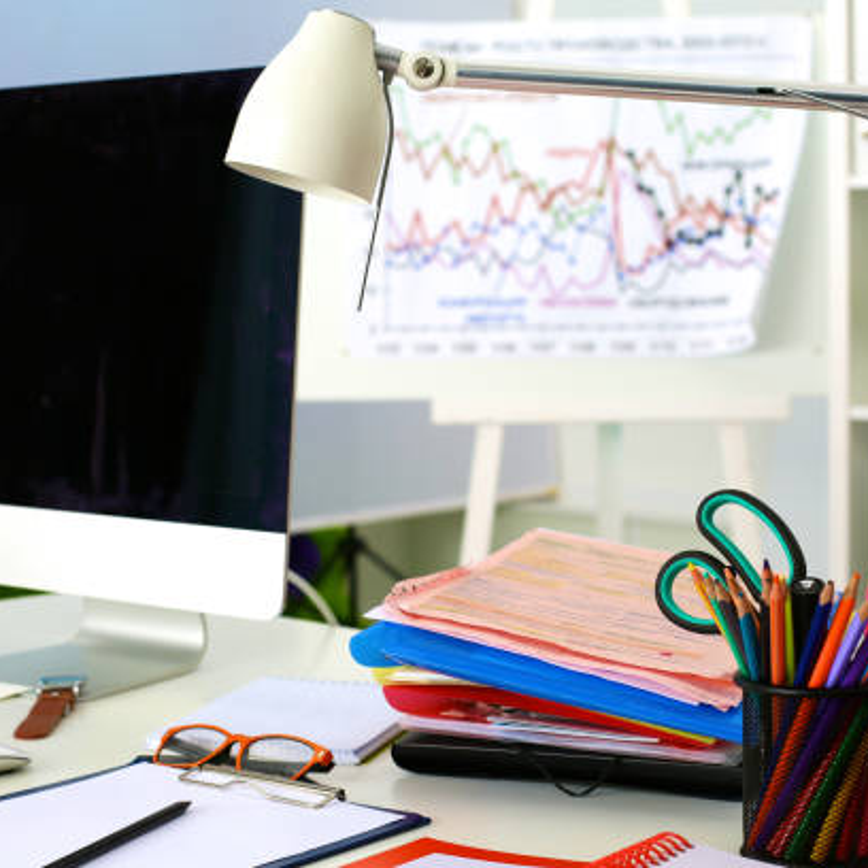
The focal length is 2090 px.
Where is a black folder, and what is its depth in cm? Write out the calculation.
Position in the image: (562, 766)
Endpoints: (392, 749), (741, 783)
Size in the image = √((741 − 392)² + (783 − 749)²) = 351 px
Physical size ≈ 24.7 cm
Depth = focal length × physical size ÷ size in the image = 2090 × 24.7 ÷ 351 = 147.1 cm
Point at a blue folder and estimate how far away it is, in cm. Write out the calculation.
Position in the image: (535, 677)
Endpoints: (352, 639), (739, 728)
Size in the image = √((739 − 352)² + (728 − 639)²) = 397 px
Physical size ≈ 27.8 cm
Depth = focal length × physical size ÷ size in the image = 2090 × 27.8 ÷ 397 = 146.4 cm
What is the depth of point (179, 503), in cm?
168.4
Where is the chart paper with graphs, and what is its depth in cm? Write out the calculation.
Position in the image: (581, 196)
Endpoints: (347, 281), (803, 124)
Size in the image = √((803 − 347)² + (281 − 124)²) = 482 px
Physical size ≈ 77.8 cm
Depth = focal length × physical size ÷ size in the image = 2090 × 77.8 ÷ 482 = 337.3 cm
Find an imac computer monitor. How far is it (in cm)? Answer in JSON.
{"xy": [58, 360], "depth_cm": 177.4}
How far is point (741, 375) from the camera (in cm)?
327.3
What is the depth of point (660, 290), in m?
3.332
